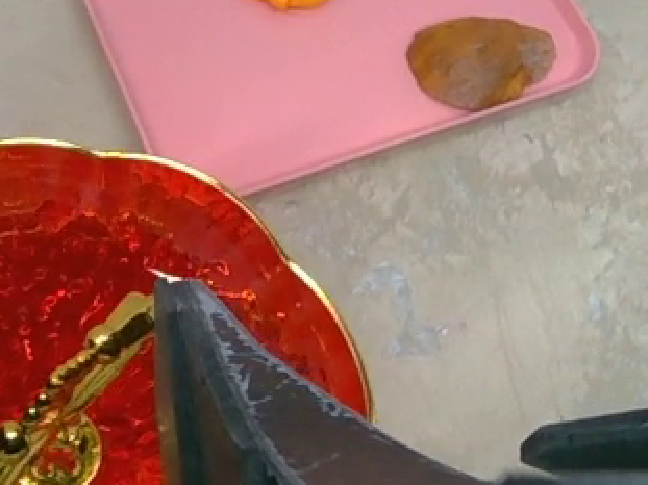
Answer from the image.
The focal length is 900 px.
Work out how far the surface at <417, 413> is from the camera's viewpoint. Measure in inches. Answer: The estimated depth of the surface at <417, 413> from the camera is 20.0 inches.
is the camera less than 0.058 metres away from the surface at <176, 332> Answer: Nope.
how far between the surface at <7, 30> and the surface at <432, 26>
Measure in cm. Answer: A straight line from the surface at <7, 30> to the surface at <432, 26> would be 26.7 centimetres long.
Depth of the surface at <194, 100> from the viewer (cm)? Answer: The surface at <194, 100> lies at roughly 52.4 centimetres from the camera.
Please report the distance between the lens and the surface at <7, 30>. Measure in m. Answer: The surface at <7, 30> has a depth from the camera of 0.505 metres.
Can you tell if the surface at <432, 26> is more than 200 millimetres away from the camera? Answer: Yep.
